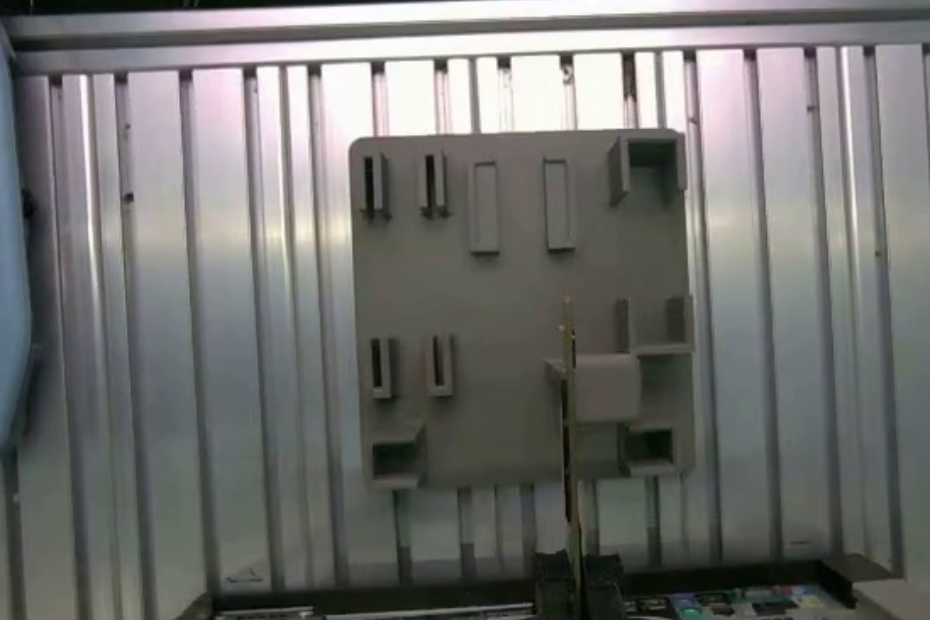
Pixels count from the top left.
Q1. The gray fixture plate near (480, 229) width?
A1. 201 millimeters

Q2. i need the depth for the gray fixture plate near (480, 229)
A2. 406 millimeters

